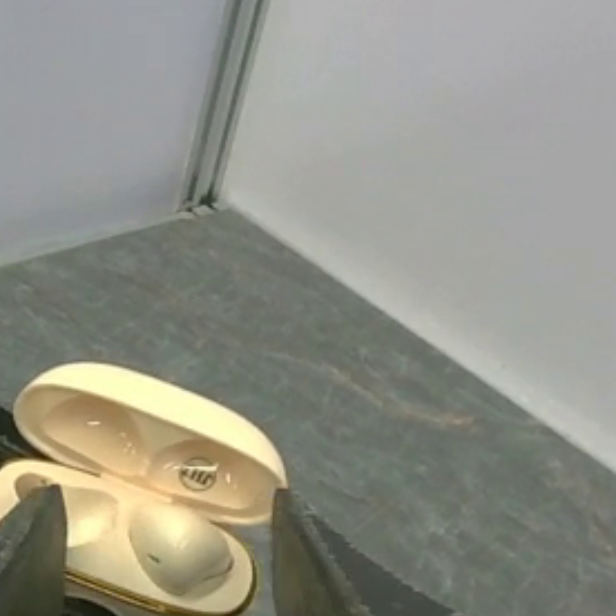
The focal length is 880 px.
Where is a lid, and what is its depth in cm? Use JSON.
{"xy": [101, 418], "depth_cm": 16.1}
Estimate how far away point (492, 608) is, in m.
0.553
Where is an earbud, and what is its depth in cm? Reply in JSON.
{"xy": [179, 547], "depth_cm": 15.5}
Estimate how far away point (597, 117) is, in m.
0.653
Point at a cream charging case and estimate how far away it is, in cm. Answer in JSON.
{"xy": [155, 467], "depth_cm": 16.4}
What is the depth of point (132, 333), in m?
0.699
